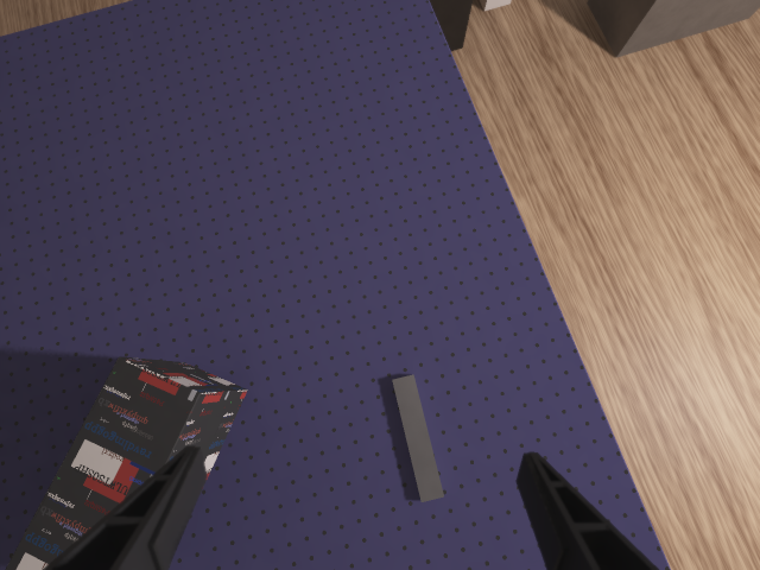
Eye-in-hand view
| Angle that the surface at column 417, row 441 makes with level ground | 0° |
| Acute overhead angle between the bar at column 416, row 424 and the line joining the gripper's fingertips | 75° |
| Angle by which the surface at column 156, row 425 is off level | 0° |
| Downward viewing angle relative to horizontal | 77° |
